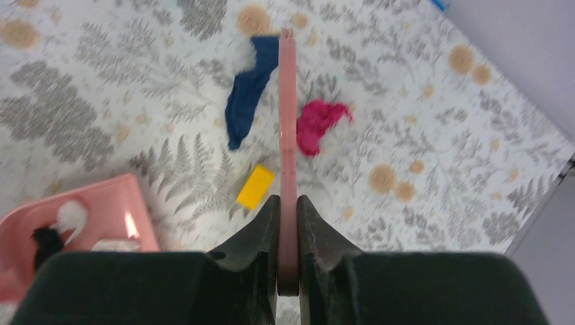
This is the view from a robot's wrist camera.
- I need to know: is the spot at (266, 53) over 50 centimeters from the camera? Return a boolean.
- False
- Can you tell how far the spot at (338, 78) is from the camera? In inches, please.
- It's roughly 14.9 inches from the lens.
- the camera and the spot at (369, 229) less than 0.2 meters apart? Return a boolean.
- False
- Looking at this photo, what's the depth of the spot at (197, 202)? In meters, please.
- The spot at (197, 202) sits about 0.361 meters away.
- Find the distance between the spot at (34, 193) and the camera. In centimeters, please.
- 32.7 centimeters, roughly.
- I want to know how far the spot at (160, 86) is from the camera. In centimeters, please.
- That's 34.0 centimeters.
